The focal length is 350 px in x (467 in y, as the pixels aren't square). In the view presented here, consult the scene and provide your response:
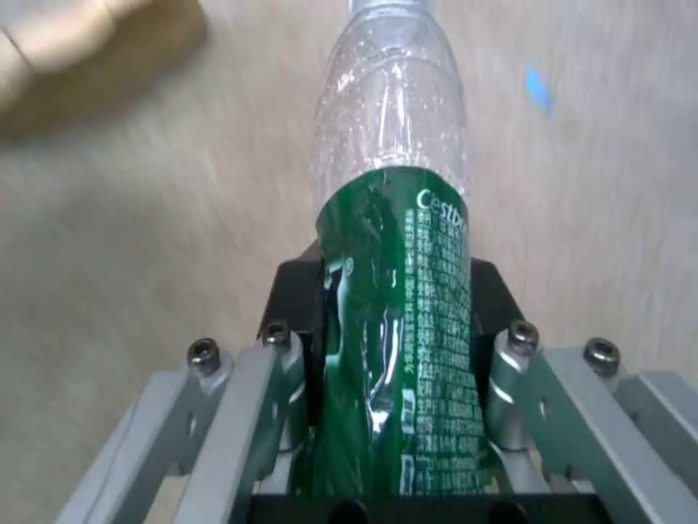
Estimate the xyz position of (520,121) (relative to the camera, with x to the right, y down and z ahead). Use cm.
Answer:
(16.5, -10.2, 33.9)

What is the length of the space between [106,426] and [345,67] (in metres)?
0.224

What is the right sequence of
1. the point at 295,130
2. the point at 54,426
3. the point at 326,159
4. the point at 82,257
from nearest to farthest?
1. the point at 326,159
2. the point at 54,426
3. the point at 82,257
4. the point at 295,130

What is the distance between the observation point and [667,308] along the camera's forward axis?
0.259 meters

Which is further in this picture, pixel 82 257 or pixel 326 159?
pixel 82 257

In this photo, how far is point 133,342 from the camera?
24.6 centimetres

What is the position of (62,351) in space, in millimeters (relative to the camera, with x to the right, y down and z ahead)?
(-198, 47, 242)

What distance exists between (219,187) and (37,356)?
15.5cm

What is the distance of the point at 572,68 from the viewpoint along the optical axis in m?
0.370

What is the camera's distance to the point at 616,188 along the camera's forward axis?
304 mm

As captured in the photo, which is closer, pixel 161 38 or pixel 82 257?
pixel 82 257

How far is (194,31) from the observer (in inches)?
15.03

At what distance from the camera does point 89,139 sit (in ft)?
1.073

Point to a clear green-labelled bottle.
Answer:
(397, 241)

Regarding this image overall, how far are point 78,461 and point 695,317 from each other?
0.427 metres

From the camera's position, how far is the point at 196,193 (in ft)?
0.988

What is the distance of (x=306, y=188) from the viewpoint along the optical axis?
306 mm

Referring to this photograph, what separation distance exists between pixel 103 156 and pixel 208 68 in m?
0.124
